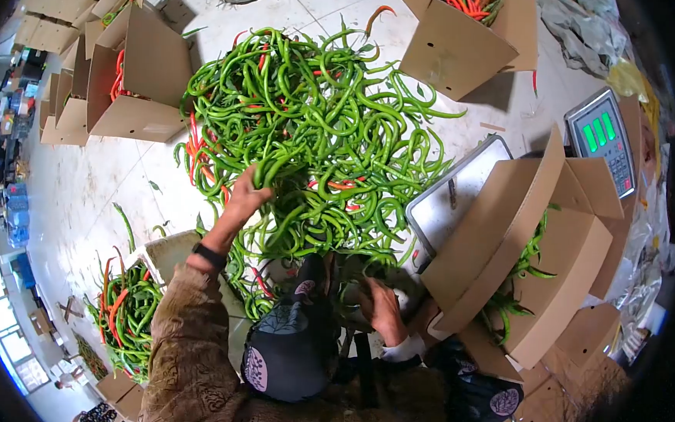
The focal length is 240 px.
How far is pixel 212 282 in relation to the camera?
35.3 centimetres

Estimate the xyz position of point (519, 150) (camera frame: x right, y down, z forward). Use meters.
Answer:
(0.575, -0.171, 0.563)

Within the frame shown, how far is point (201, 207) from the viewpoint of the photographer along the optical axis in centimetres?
65.9

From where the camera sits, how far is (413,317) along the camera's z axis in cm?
68.3

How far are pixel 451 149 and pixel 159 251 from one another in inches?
32.30

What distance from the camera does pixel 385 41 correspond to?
54.8 centimetres

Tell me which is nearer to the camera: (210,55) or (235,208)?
(235,208)

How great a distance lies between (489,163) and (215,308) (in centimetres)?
66.7

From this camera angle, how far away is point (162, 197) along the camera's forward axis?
67.0cm

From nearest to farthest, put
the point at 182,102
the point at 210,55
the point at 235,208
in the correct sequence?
the point at 235,208
the point at 182,102
the point at 210,55

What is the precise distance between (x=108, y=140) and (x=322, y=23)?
3.289 feet

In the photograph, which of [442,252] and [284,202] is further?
[284,202]

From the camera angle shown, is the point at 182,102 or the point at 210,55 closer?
the point at 182,102

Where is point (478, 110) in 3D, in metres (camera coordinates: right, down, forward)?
(0.421, -0.281, 0.564)

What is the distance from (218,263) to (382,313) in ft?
0.997

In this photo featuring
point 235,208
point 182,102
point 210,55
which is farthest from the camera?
point 210,55

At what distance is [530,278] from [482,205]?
0.217m

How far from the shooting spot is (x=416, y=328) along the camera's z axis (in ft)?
2.270

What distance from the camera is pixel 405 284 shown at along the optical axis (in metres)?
0.652

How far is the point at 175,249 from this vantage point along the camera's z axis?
531 mm

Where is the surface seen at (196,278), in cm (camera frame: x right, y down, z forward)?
(-22.2, 11.3, 32.0)

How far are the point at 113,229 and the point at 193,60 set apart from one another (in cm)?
83.2

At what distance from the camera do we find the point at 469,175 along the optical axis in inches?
19.95
